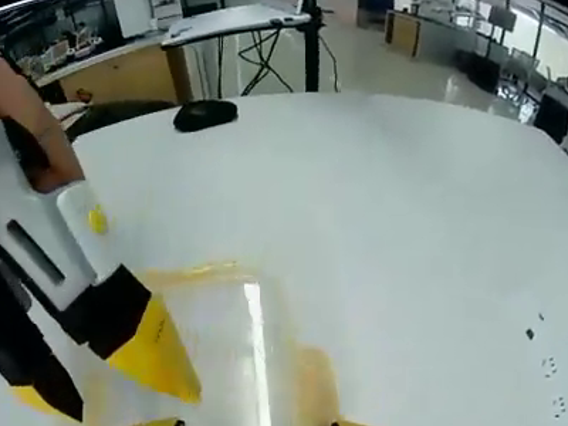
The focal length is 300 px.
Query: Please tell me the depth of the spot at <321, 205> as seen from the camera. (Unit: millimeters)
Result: 315
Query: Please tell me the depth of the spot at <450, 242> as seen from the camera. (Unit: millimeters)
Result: 283
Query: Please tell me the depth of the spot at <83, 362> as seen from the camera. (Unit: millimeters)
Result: 184
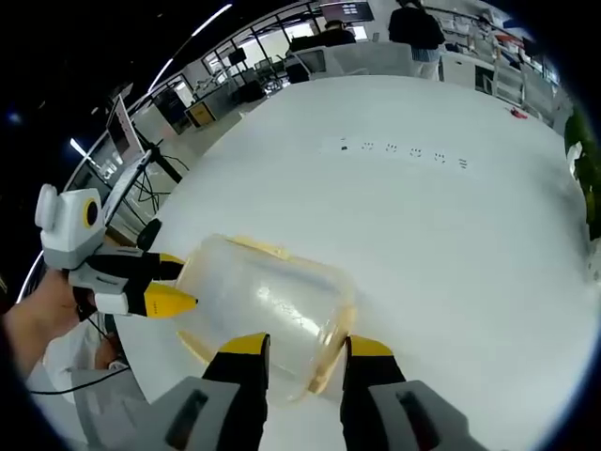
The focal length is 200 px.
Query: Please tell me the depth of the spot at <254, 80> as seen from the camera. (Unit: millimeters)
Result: 3191
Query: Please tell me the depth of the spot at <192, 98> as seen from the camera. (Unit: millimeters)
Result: 3453
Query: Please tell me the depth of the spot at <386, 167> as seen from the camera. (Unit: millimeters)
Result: 268
